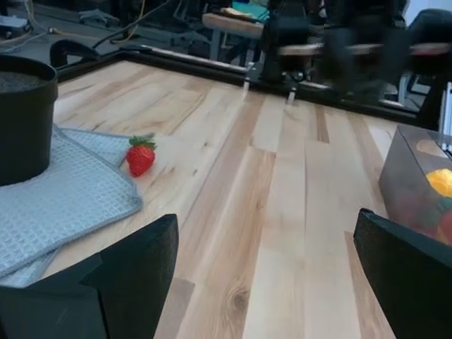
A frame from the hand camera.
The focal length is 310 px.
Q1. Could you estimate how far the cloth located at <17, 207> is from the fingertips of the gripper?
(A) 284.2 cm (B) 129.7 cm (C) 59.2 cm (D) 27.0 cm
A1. D

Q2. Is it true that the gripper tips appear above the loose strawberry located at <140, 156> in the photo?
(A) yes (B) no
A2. B

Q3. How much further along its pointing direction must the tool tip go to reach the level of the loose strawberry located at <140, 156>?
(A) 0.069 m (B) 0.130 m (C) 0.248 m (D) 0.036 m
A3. C

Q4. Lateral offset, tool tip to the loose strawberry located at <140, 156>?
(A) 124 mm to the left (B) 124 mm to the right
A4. A

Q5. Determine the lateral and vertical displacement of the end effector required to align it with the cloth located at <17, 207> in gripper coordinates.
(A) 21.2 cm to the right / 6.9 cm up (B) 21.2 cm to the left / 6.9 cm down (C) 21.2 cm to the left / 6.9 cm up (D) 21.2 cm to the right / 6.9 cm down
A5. B

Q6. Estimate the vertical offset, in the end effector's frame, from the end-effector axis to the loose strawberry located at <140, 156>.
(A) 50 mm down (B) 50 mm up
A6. A

